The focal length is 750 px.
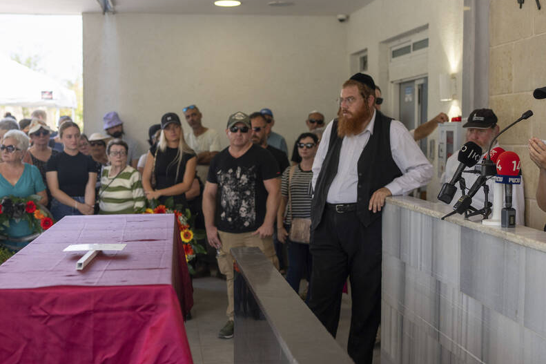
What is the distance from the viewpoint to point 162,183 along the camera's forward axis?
6931mm

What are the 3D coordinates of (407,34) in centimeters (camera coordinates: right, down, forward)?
(148, -161, 826)

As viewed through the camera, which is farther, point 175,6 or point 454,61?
point 175,6

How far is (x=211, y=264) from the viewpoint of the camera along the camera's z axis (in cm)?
827

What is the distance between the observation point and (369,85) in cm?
443

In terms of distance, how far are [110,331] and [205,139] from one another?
667cm

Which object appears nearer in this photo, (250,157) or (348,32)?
(250,157)

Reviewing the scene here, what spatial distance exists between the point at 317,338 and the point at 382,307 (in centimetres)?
222

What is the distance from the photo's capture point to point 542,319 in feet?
7.78

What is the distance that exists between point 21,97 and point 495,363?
10.5 meters

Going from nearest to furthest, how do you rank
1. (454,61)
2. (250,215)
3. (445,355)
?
(445,355) < (250,215) < (454,61)

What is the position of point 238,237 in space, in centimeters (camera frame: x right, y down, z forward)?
(-26, 41, 555)

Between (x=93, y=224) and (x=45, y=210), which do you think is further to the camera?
(x=45, y=210)

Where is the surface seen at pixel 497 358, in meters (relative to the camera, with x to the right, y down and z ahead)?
(0.81, 0.64, 2.72)

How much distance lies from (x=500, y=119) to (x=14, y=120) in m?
5.27

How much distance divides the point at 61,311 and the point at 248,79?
835 centimetres

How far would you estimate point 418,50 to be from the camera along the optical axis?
26.0ft

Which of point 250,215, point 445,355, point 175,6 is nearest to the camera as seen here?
point 445,355

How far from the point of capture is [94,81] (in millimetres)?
10250

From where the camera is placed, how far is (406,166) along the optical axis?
430cm

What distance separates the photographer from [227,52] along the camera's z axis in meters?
10.5

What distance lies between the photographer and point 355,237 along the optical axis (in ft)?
14.1

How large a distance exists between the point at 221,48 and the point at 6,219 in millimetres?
5249
